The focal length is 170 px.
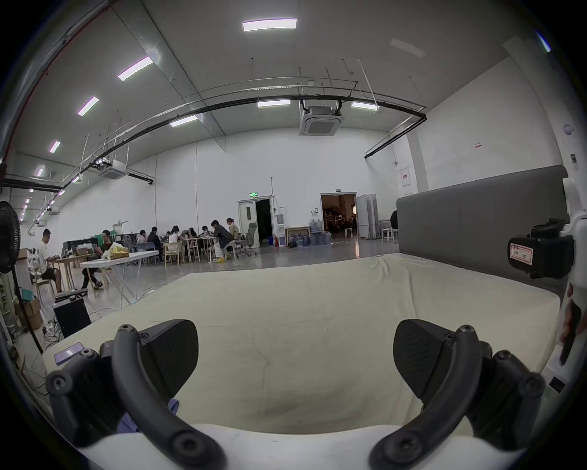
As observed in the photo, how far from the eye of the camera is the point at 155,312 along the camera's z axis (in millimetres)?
604

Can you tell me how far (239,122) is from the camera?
5.884 m

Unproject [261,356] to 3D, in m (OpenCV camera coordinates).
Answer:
(-0.086, 0.324, 0.390)

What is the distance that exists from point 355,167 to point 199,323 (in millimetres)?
8067

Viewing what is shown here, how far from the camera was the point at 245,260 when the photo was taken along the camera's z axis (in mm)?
4584

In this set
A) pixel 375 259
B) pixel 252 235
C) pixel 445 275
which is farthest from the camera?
pixel 252 235

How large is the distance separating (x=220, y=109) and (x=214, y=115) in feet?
1.479

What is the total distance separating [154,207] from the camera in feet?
21.625

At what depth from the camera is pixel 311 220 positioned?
7.137 m

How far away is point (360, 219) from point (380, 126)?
4749 millimetres

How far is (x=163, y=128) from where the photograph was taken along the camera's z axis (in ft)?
15.712

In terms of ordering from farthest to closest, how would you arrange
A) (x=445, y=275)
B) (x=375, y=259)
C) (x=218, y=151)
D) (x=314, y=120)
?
(x=218, y=151) > (x=314, y=120) > (x=375, y=259) > (x=445, y=275)

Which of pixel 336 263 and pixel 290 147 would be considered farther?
pixel 290 147

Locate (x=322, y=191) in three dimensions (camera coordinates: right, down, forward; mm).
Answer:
(1222, -1869, 7134)

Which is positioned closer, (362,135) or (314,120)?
(314,120)

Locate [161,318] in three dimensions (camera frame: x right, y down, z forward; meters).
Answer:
(-0.569, 0.358, 0.552)

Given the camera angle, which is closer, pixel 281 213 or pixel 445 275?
pixel 445 275

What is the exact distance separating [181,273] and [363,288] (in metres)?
4.025

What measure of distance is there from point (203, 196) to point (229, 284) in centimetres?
702.4

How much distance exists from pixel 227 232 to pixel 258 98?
11.654 feet

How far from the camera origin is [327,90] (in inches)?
166.15

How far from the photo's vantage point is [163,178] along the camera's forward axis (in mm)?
6565

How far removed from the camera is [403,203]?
1282mm
